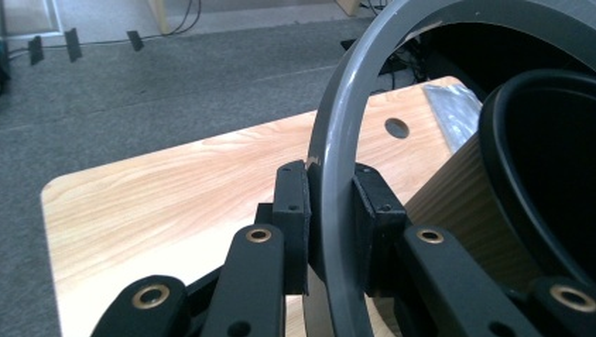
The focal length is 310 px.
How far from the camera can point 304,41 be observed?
174.2 cm

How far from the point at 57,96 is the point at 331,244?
151.9cm

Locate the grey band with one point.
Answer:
[336, 175]

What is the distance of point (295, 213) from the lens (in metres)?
0.075

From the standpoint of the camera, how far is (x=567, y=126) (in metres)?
0.294

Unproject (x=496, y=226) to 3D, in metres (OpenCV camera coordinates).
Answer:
(0.130, 0.038, 0.200)

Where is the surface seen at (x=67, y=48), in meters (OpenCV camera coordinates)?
(-1.026, -0.534, 1.350)

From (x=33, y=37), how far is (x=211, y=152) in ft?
4.820

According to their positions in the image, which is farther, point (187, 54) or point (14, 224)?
point (187, 54)

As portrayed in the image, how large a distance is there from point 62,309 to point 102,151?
963 mm

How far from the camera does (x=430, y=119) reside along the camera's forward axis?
1.991 feet

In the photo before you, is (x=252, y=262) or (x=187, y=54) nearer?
(x=252, y=262)

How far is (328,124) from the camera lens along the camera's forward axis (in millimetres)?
96

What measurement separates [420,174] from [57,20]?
1.760 m

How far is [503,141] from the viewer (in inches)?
7.85

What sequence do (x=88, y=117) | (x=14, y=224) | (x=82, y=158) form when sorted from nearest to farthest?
1. (x=14, y=224)
2. (x=82, y=158)
3. (x=88, y=117)

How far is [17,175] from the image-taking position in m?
1.017

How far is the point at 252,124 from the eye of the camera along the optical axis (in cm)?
134.4
